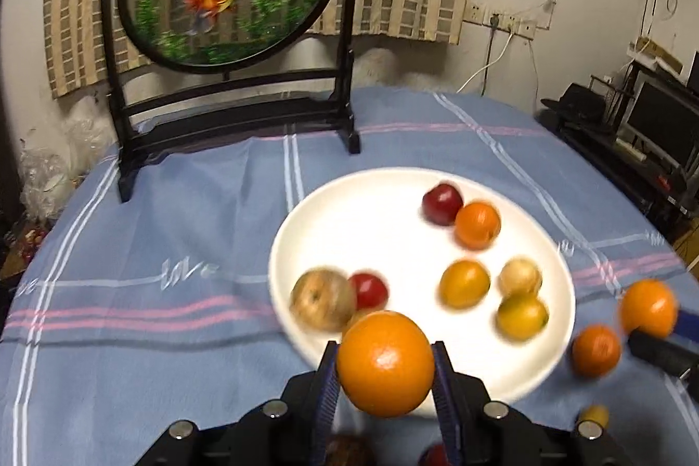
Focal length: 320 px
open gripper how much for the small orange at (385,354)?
3.2 centimetres.

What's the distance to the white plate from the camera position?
30.5 centimetres.

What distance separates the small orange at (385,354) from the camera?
9.6 centimetres.

